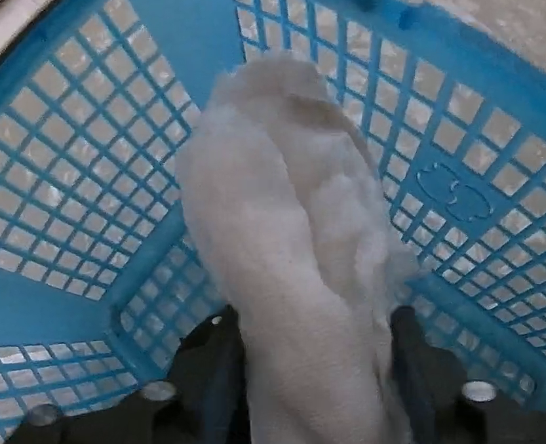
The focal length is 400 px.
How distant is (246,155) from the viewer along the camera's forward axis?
0.327ft

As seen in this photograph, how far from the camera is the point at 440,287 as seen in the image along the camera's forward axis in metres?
0.162

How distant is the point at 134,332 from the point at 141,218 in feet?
0.195

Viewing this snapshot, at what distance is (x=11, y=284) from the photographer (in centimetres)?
13.8

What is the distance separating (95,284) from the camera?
179 millimetres

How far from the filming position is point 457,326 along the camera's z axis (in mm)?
165

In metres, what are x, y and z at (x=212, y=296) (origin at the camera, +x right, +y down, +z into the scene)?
(-0.030, 0.037, 0.195)

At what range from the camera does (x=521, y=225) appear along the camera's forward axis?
0.108 m

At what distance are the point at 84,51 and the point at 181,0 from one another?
3.7 centimetres

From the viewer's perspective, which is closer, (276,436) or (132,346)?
(276,436)

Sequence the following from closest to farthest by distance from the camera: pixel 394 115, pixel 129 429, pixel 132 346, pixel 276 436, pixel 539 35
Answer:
pixel 129 429 < pixel 276 436 < pixel 394 115 < pixel 132 346 < pixel 539 35

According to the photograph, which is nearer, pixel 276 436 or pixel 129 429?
pixel 129 429

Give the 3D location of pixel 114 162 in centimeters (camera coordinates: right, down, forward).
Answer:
(-6.4, -2.3, 15.1)

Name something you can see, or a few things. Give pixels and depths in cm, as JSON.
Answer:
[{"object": "blue basket", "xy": [47, 136], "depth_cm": 12.5}, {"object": "white towel", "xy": [303, 268], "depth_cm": 9.3}]

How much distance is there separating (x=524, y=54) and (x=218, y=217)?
9.42 inches

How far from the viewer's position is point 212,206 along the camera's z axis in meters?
0.098

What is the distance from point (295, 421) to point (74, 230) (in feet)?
0.392

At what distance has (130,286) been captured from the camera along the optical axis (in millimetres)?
193
